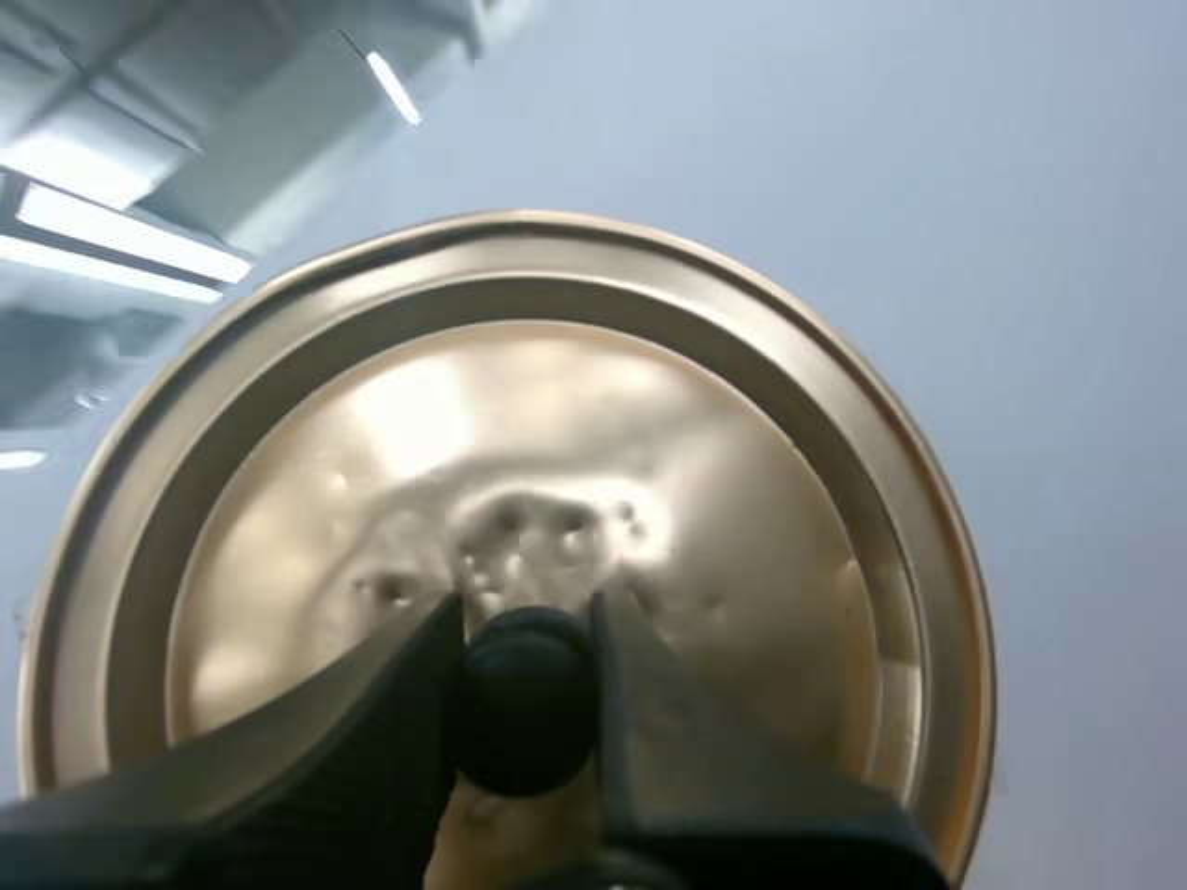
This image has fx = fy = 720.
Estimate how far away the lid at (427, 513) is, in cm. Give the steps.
Actual size ≈ 16.6 cm
Endpoints: (85, 481), (975, 565)
Apparent size = sqrt((975 - 85)^2 + (565 - 481)^2) = 894 px
Distance = focal length * actual size / apparent size = 720 * 16.6 / 894 = 13.4 cm
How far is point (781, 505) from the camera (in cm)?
14.0
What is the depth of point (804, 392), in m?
0.137
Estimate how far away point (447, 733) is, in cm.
11.5
